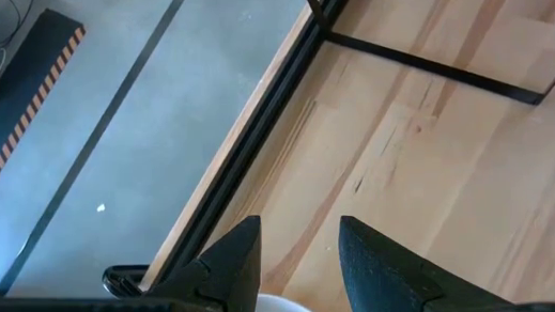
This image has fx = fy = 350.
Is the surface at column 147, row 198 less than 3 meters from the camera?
Yes.
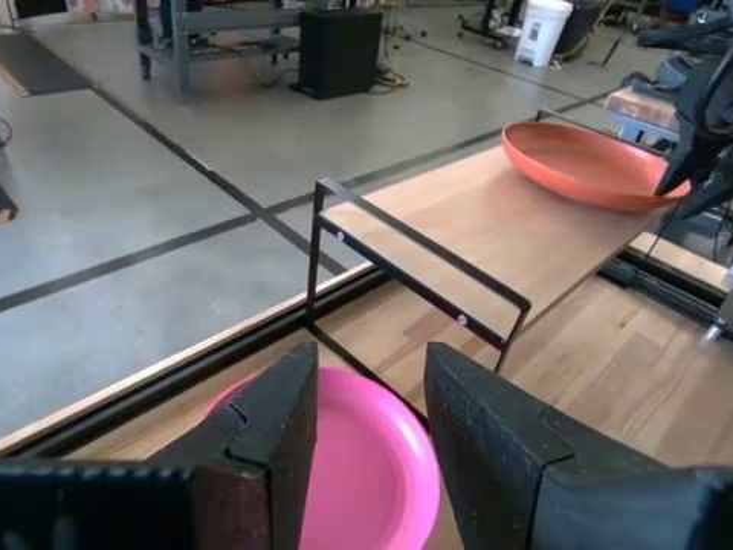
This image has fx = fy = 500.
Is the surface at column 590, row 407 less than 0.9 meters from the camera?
Yes.
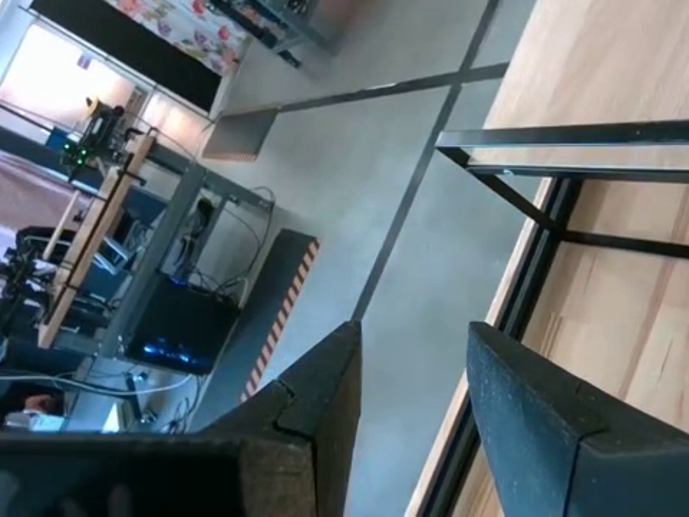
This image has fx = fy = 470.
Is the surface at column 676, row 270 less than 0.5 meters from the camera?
Yes.
